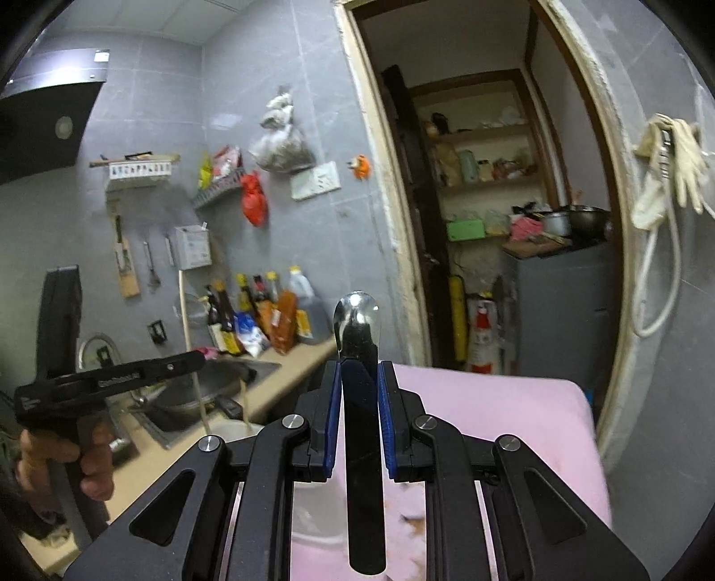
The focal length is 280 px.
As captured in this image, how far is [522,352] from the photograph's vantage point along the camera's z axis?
1.008 m

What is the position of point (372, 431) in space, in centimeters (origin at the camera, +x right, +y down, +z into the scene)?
(0.7, 5.3, 10.0)

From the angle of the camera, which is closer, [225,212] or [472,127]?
[225,212]

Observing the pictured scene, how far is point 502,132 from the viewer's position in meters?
1.477

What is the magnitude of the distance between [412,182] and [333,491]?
4.986 feet

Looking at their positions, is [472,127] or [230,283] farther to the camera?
[472,127]

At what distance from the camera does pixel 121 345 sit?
26.17 inches

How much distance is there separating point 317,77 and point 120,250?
876 millimetres

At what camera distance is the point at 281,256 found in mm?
948

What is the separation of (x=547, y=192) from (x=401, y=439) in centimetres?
201.4

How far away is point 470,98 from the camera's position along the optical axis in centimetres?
151.4

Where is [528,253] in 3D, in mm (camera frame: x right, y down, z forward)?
(692, -182, 931)

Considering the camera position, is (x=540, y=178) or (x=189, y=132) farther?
(x=540, y=178)

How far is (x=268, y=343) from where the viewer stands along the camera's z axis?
92.9cm

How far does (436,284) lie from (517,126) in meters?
1.305

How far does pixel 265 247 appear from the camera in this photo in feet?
3.172

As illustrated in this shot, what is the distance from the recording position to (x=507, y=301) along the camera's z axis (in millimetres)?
1293
